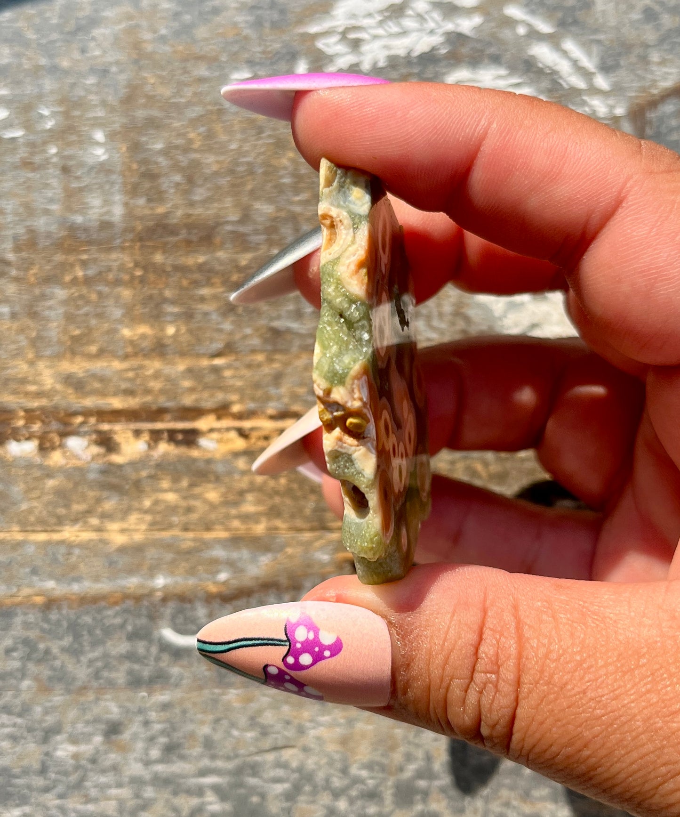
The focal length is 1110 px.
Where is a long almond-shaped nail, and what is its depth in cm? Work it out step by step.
Position in the image: (307, 650)
Edges: (199, 634), (390, 663)
Apparent size = sqrt((390 - 199)^2 + (663 - 634)^2) = 193 px
Actual size: about 2.5 cm
Distance from the camera = focal length * actual size / apparent size = 1110 * 2.5 / 193 = 14.4 cm
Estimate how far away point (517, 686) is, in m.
0.14
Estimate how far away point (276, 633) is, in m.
0.14
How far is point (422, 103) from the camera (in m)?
0.15
